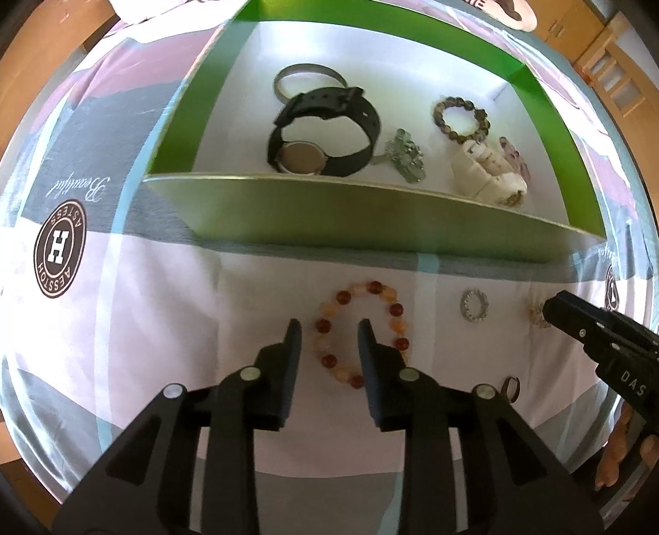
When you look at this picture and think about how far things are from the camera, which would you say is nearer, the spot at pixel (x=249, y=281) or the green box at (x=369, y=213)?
the green box at (x=369, y=213)
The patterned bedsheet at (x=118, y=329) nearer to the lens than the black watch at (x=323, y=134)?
yes
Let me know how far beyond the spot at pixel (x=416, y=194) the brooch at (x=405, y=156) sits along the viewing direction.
7.9 centimetres
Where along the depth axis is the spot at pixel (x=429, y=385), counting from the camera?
7.1 centimetres
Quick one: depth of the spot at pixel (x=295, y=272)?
14.4 centimetres
